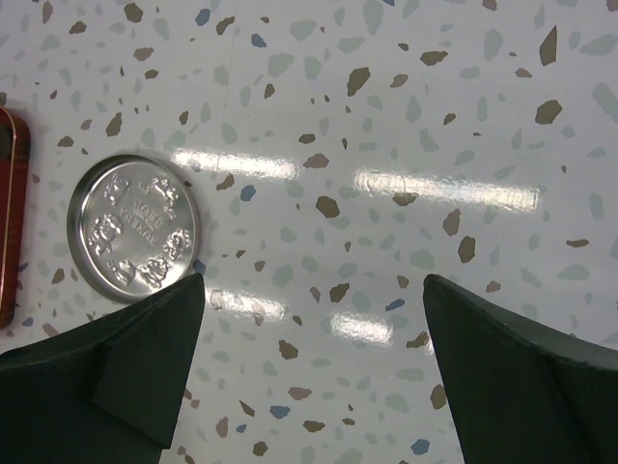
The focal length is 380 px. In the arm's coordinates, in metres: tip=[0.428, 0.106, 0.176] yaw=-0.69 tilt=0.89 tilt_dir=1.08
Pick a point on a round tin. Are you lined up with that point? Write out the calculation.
Round tin: pixel (131, 217)
Going straight down, the gripper lands at: (363, 258)
Gap right in the image ≈ -0.215 m
Gap up in the image ≈ 0.035 m
Image right, in the arm's axes = (cos(yaw), sin(yaw)) = (cos(-0.69), sin(-0.69)) = (0.771, -0.637)
Image up, in the arm's axes = (-sin(yaw), cos(yaw)) = (0.637, 0.771)
Move = gap right * image right + gap up * image up = -0.215 * (0.771, -0.637) + 0.035 * (0.637, 0.771) = (-0.143, 0.164) m
New position = tip + move = (0.428, 0.106) + (-0.143, 0.164) = (0.285, 0.270) m
Distance to move = sqrt((-0.143)^2 + 0.164^2) = 0.218 m
Lined up (within 0.02 m)? 0.218 >= 0.02, so no
